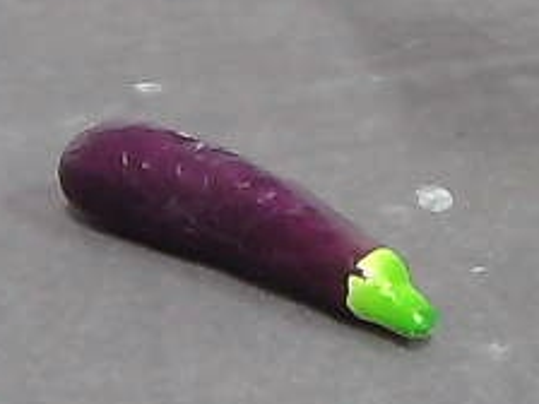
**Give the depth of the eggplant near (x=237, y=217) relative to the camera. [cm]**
38.6 cm

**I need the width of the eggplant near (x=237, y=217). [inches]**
1.5 in

